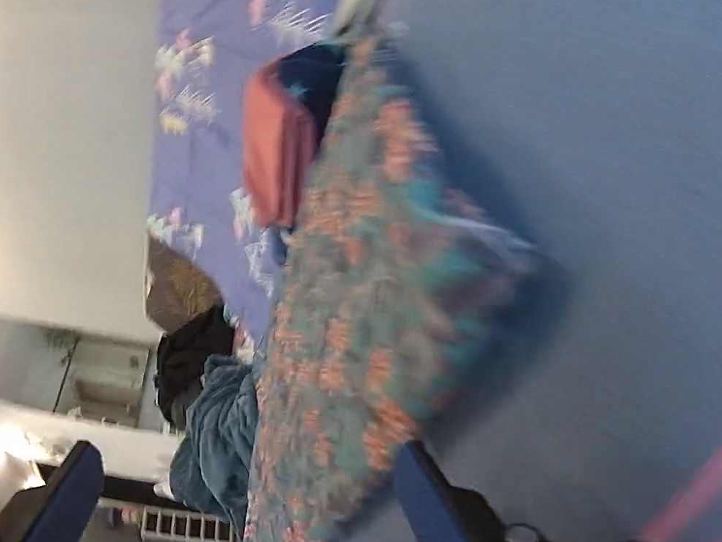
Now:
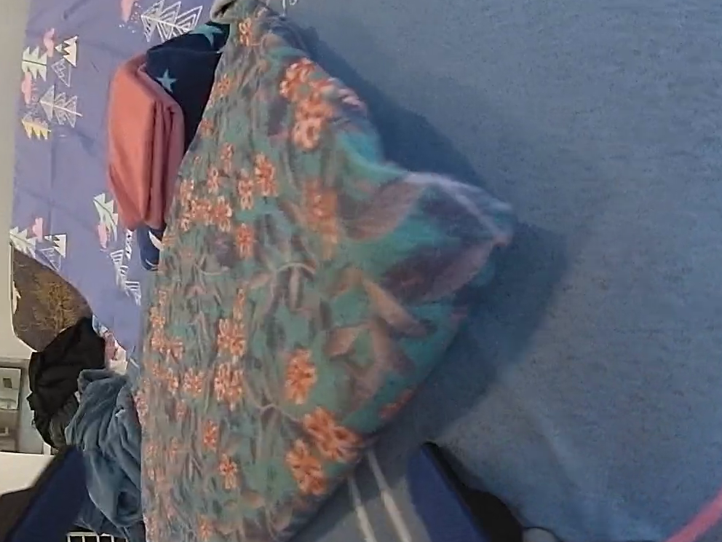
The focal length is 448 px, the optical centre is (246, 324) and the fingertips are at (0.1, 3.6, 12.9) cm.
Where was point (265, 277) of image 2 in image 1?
[364, 285]
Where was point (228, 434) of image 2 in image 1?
[325, 417]
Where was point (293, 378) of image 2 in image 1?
[371, 370]
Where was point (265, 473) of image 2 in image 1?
[347, 451]
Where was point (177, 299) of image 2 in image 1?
[299, 296]
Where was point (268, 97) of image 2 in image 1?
[369, 131]
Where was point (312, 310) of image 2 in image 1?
[392, 315]
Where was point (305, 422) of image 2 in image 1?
[377, 407]
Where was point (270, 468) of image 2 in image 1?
[350, 447]
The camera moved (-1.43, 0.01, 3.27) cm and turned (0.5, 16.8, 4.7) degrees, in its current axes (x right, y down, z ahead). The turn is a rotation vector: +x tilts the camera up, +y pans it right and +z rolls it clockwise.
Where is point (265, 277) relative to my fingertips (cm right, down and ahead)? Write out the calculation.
Same point in image 1: (364, 285)
Lens distortion: too large to triangulate
Depth by eye ≈ 18.0 cm
Right of the camera = (x − centre x) × depth / focal length = (265 − 246) × 18.0 / 448 = 0.8 cm
Down from the camera = (y − centre y) × depth / focal length = (277 − 324) × 18.0 / 448 = -1.9 cm
Offset = (right, down, depth) − fingertips = (0.8, -1.9, 18.0) − (0.1, 3.6, 12.9) = (0.7, -5.5, 5.1) cm
Between the fingers? no
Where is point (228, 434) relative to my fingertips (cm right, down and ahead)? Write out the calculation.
Same point in image 1: (325, 417)
Lens distortion: too large to triangulate
Depth by eye ≈ 20.4 cm
Right of the camera = (x − centre x) × depth / focal length = (228 − 246) × 20.4 / 448 = -0.8 cm
Down from the camera = (y − centre y) × depth / focal length = (434 − 324) × 20.4 / 448 = 5.0 cm
Offset = (right, down, depth) − fingertips = (-0.8, 5.0, 20.4) − (0.1, 3.6, 12.9) = (-0.9, 1.4, 7.5) cm
Between the fingers? no
